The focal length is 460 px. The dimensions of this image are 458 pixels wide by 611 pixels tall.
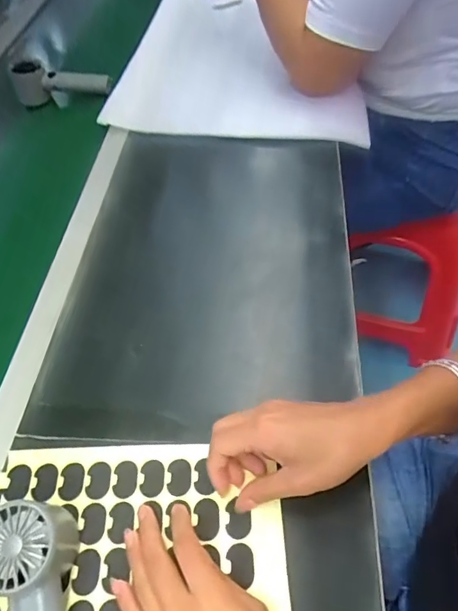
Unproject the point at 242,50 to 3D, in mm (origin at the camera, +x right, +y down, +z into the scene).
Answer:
(23, -419, 749)

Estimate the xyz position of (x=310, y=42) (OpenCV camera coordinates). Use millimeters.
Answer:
(115, -371, 645)

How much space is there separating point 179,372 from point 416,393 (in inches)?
8.46

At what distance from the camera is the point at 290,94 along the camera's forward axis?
2.440 feet

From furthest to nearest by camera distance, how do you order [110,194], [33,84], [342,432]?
[33,84], [110,194], [342,432]

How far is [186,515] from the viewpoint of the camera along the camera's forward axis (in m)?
0.340

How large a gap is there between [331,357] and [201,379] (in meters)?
0.127

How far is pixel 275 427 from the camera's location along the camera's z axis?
323mm

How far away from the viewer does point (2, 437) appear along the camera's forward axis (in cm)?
40.0

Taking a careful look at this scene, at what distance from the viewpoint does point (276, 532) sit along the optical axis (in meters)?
0.335

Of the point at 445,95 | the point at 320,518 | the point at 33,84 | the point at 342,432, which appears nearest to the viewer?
the point at 342,432

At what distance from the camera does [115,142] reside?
0.655 m

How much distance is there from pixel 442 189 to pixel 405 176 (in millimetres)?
85

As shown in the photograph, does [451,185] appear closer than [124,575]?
No

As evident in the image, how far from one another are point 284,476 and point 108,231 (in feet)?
1.180

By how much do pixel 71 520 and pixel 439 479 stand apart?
35.2 cm

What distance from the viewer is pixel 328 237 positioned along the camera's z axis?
54.8 centimetres

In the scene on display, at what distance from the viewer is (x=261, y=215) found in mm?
618

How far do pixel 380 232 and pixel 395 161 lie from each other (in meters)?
0.190

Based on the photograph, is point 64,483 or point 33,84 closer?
point 64,483

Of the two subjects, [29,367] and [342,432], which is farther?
[29,367]

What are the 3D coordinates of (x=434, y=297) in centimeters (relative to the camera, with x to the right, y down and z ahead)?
(48.5, -1.8, 108.1)

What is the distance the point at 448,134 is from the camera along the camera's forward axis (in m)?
0.718
